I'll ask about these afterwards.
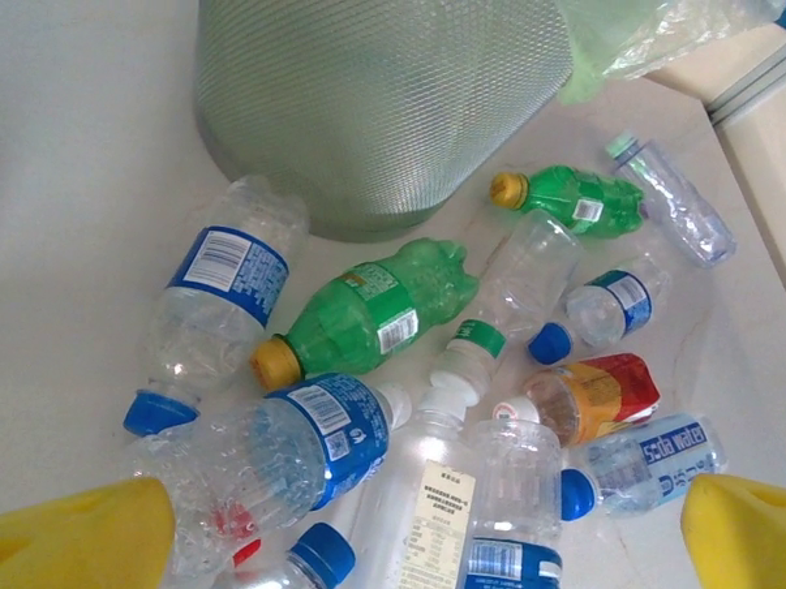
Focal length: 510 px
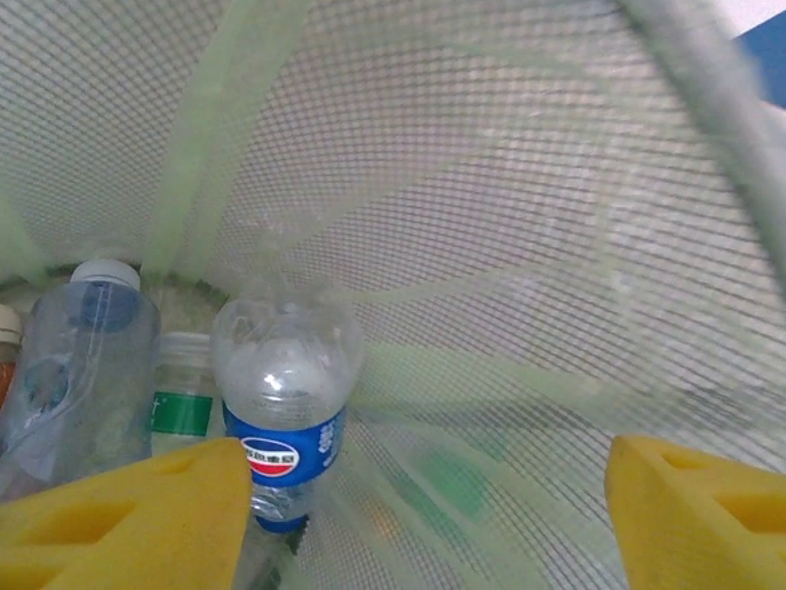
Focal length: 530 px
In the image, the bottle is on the left.
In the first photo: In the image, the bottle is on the left.
